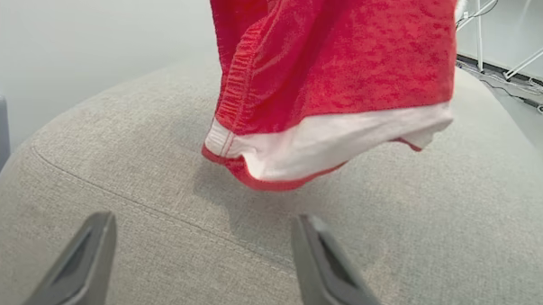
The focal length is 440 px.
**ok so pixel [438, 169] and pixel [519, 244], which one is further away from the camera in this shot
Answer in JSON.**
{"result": "pixel [438, 169]"}

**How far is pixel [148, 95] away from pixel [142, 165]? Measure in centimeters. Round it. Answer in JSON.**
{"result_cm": 12}

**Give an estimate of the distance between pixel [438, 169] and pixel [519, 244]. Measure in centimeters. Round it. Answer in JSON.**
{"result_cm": 9}

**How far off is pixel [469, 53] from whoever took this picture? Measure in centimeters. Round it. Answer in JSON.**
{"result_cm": 355}

